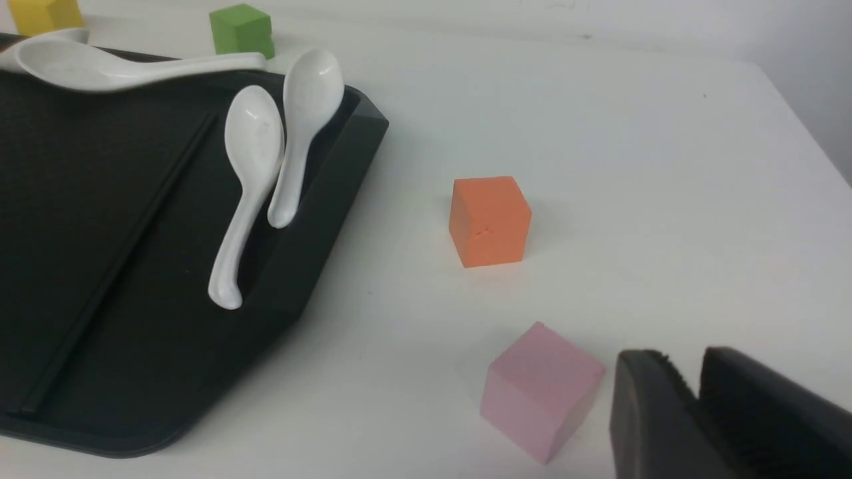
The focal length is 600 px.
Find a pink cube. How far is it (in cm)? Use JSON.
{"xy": [538, 396], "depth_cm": 21.4}
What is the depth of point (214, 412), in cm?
24.5
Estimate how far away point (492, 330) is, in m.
0.28
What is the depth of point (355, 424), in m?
0.24
